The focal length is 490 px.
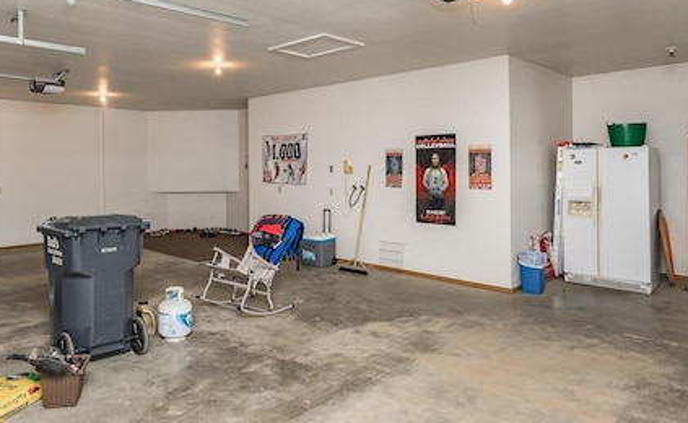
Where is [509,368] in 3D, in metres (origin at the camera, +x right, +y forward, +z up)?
(1.23, 4.04, -1.18)

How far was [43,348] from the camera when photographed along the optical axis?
3.61 metres

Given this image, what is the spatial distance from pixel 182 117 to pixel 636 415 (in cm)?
1013

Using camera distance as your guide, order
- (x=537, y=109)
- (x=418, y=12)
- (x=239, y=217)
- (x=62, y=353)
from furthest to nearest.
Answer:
(x=239, y=217)
(x=537, y=109)
(x=418, y=12)
(x=62, y=353)

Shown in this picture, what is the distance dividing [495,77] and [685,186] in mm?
3059

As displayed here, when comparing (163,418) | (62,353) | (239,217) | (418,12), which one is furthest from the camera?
(239,217)

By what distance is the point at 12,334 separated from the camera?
14.1ft

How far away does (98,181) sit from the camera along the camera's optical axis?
404 inches

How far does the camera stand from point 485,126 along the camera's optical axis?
6496 mm

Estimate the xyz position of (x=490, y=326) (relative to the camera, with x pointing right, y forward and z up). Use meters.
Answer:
(1.37, 5.08, -1.09)

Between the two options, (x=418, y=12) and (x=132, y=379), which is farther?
(x=418, y=12)

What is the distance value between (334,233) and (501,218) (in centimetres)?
274

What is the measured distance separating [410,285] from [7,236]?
7756mm

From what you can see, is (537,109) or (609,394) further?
(537,109)

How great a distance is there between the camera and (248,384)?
139 inches

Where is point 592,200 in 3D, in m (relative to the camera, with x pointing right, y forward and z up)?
(3.13, 6.85, 0.16)

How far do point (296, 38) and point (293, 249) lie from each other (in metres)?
3.51

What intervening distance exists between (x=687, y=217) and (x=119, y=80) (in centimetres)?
821

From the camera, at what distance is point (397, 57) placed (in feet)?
20.3

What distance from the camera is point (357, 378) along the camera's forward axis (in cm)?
372

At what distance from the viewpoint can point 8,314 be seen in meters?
4.87

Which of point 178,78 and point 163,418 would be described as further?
point 178,78

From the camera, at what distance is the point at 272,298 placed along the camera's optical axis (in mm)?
5881
